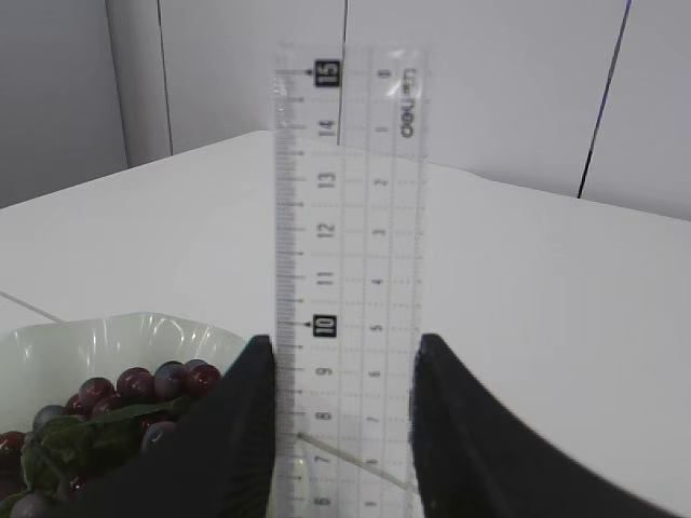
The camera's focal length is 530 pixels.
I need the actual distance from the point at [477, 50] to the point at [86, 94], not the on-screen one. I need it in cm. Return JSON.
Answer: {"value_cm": 85.8}
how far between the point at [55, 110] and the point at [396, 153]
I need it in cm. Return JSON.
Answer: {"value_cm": 120.6}
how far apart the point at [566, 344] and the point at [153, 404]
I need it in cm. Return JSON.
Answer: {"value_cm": 31.8}
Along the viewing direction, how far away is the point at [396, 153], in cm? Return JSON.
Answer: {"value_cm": 10.3}
